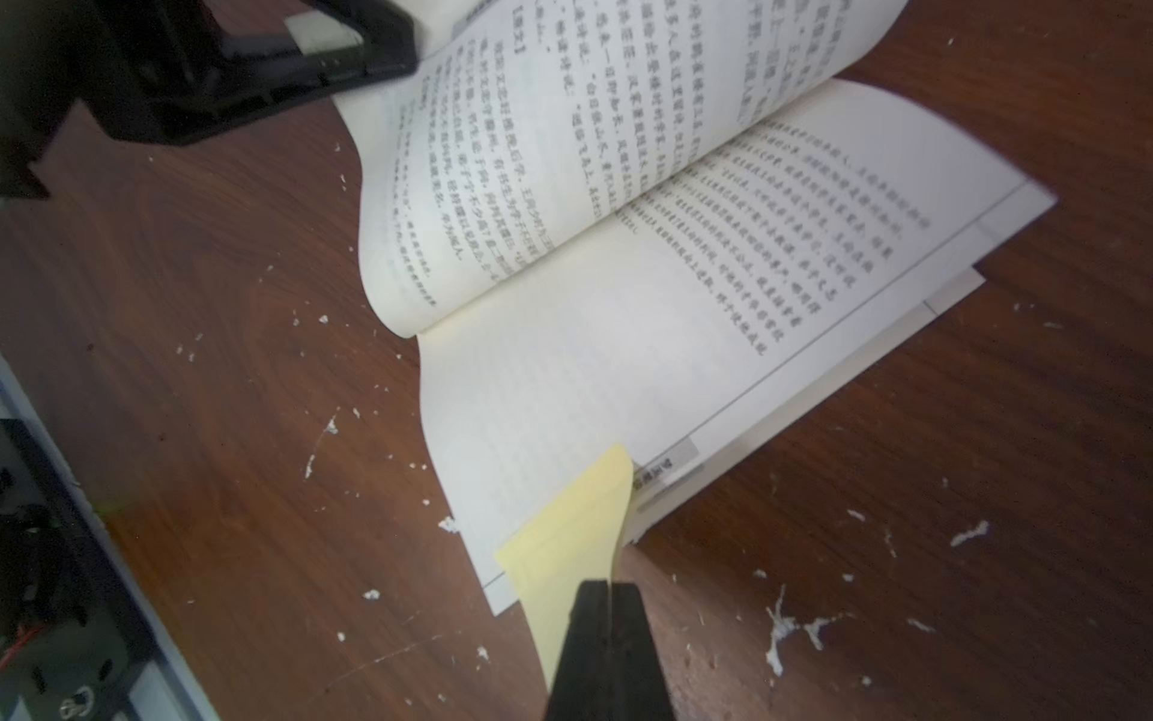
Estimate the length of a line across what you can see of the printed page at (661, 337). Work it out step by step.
Physical size: about 25.4 cm
Endpoints: (439, 477), (974, 141)
Size in the image = sqrt((974 - 439)^2 + (477 - 141)^2) = 632 px
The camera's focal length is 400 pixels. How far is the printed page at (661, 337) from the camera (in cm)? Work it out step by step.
Distance from the camera = focal length * physical size / size in the image = 400 * 25.4 / 632 = 16.1 cm
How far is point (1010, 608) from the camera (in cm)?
12.7
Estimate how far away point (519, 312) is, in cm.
18.9
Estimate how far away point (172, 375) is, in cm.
25.0
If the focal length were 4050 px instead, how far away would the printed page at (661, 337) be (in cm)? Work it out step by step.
Distance from the camera = focal length * physical size / size in the image = 4050 * 25.4 / 632 = 162.8 cm
